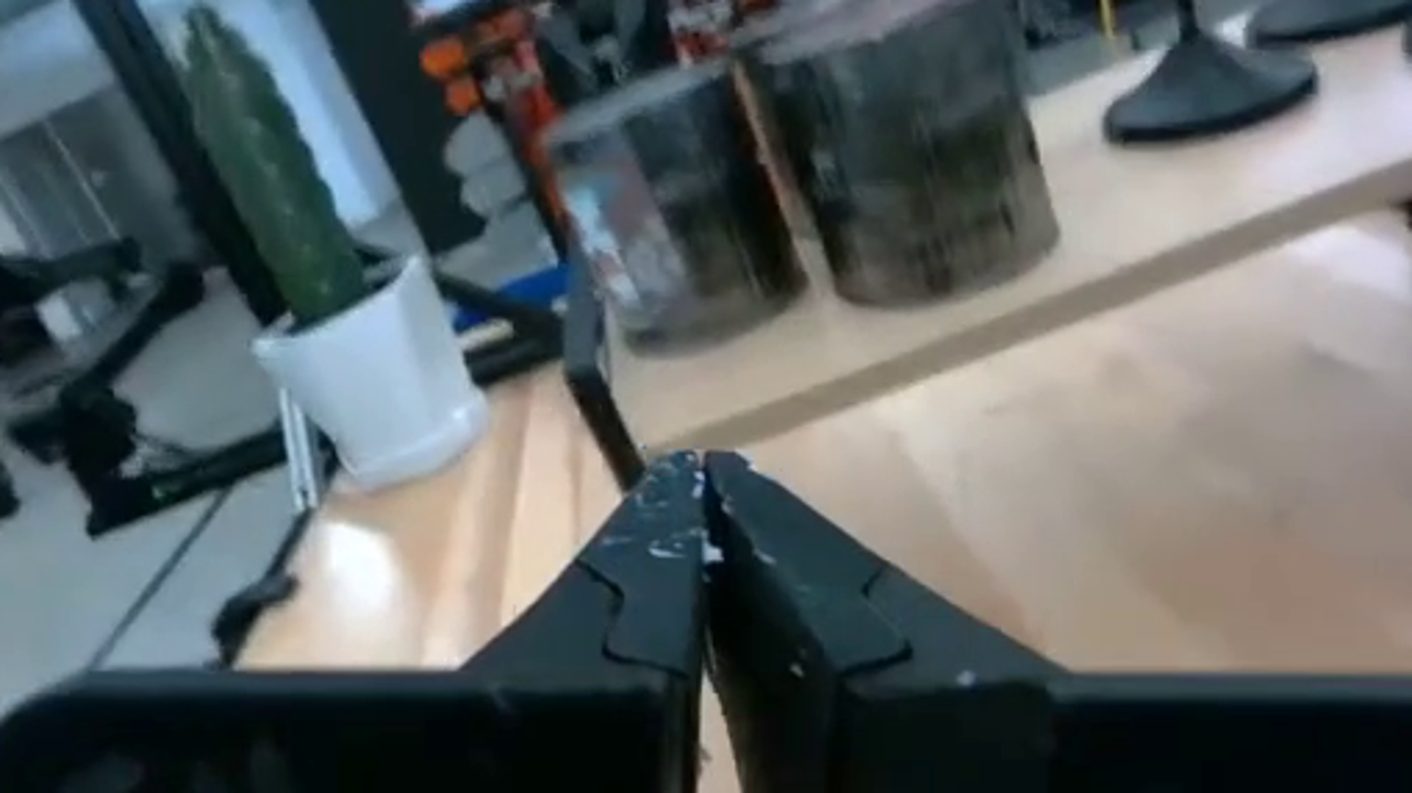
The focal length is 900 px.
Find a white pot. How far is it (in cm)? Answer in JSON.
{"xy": [370, 370], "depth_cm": 66.2}
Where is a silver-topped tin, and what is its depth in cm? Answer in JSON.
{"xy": [667, 192], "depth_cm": 30.4}
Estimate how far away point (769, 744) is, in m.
0.07
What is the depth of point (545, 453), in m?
0.65
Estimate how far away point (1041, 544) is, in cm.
37.8
